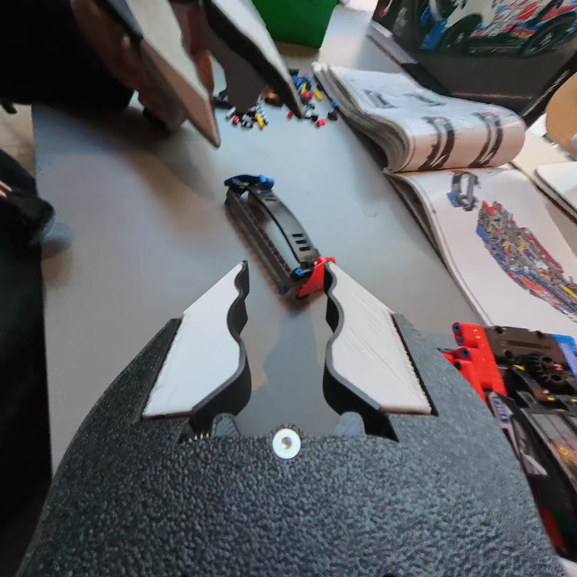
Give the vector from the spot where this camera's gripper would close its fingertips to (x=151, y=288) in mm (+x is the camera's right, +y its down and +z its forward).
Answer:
(-97, 14, 19)

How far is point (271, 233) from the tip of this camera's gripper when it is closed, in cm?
5.9

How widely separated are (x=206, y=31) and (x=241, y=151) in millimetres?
91

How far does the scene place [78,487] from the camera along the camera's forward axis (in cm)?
4.8

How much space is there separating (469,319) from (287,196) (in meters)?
0.205

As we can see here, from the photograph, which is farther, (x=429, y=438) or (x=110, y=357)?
(x=110, y=357)

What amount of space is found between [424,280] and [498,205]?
159 mm

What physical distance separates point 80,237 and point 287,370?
0.180 metres

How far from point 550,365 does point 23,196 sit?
1.086 feet

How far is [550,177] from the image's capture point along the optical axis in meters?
0.377

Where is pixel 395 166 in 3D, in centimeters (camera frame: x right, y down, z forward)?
(12.4, -14.0, 27.9)

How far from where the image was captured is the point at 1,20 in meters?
0.191

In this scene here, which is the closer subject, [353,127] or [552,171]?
[353,127]

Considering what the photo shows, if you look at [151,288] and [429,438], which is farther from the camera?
[151,288]

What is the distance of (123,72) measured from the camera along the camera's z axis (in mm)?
201

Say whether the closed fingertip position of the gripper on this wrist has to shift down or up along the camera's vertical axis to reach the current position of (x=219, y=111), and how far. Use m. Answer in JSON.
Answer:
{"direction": "up", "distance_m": 0.199}

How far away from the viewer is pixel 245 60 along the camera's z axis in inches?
7.43

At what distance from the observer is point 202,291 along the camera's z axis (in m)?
0.178

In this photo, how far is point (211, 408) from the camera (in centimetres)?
6.4

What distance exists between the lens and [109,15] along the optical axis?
14.0cm

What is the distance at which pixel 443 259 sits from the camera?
0.793ft

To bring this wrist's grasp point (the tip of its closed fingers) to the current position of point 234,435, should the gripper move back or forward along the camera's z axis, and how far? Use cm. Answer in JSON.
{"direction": "back", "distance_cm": 9.6}

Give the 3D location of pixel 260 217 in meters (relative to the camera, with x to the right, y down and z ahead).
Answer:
(-0.024, -0.060, 0.204)

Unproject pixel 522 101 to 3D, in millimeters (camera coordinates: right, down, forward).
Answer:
(365, -292, 378)

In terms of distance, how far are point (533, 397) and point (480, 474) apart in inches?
4.78

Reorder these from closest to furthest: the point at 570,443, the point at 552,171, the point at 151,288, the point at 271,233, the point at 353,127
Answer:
the point at 570,443, the point at 151,288, the point at 271,233, the point at 353,127, the point at 552,171

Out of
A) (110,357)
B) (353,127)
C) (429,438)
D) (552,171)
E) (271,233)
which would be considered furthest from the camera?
(552,171)
